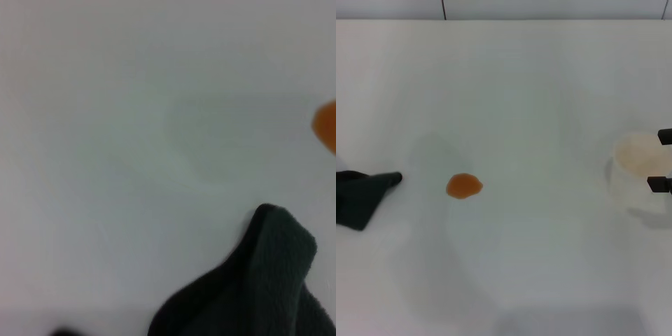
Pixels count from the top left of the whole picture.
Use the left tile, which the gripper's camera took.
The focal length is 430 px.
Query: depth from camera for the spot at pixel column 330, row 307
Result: 21.5 cm
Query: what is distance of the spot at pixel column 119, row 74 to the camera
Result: 27.7 cm
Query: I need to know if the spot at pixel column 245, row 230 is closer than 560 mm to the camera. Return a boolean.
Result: true
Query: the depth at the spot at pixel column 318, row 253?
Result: 22.8 cm
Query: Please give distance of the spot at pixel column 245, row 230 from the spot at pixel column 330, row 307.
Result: 5.5 cm
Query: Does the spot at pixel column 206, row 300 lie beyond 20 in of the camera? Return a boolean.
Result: false
